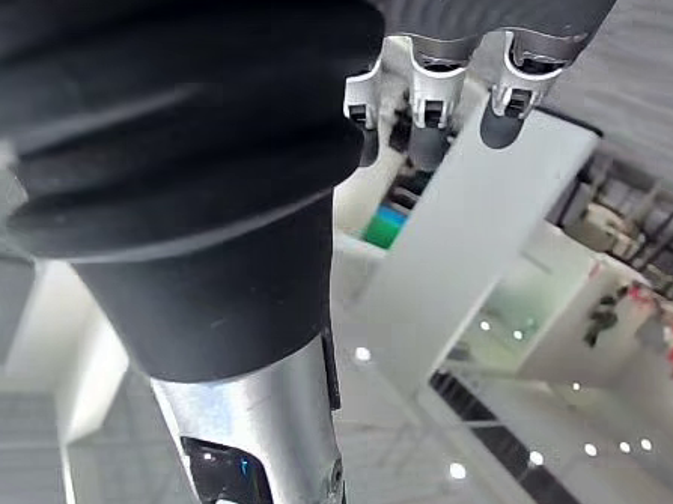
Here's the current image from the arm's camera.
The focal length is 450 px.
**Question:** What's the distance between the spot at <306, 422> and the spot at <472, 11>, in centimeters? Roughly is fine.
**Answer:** 9

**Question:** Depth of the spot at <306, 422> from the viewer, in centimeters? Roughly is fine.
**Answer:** 9

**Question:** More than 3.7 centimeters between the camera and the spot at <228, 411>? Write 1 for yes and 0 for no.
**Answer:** 1

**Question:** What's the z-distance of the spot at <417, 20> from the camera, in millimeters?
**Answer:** 88

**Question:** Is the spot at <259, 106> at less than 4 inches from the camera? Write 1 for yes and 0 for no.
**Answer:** 1

